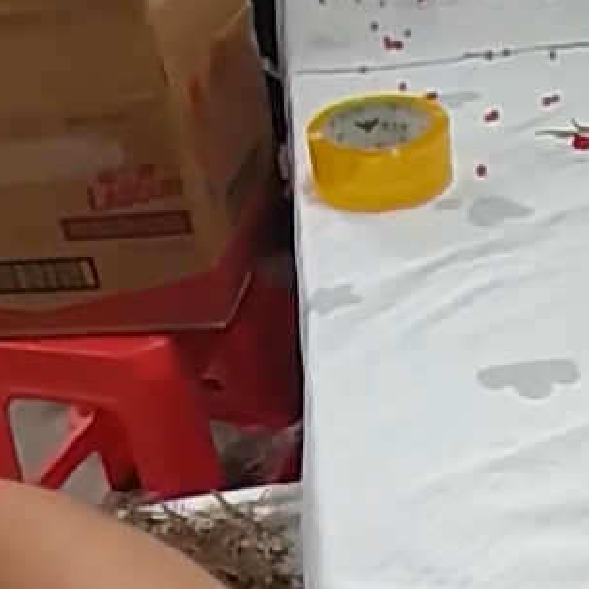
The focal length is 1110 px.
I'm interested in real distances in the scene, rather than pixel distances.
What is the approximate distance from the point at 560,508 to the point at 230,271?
0.786m

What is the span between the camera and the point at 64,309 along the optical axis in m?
1.320

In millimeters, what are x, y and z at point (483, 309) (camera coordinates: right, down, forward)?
(118, 10, 685)

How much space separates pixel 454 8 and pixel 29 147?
0.496m

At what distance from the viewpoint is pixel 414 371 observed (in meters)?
0.644

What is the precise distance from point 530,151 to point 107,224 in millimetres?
528

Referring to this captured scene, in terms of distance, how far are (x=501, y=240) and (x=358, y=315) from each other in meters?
0.127

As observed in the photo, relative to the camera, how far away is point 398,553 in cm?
51.4

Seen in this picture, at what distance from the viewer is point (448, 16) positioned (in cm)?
126.4

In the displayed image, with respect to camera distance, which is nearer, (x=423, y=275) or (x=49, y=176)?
(x=423, y=275)

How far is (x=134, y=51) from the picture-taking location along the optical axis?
3.771 ft

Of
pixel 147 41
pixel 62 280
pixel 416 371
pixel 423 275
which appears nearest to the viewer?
pixel 416 371

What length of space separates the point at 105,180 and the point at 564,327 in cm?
67.6

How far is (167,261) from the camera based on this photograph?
4.128ft

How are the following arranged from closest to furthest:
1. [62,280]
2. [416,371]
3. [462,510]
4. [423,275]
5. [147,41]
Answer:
[462,510], [416,371], [423,275], [147,41], [62,280]

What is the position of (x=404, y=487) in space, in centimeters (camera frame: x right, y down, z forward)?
(5.5, 9.7, 55.6)

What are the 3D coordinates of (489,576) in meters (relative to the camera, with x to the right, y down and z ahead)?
(0.087, 0.125, 0.489)

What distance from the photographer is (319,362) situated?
0.676 meters

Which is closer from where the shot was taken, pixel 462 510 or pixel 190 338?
pixel 462 510

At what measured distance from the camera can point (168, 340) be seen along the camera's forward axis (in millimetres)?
1328

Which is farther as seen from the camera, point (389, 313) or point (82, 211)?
point (82, 211)

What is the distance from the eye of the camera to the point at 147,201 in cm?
120.9

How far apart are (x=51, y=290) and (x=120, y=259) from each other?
9.9 cm
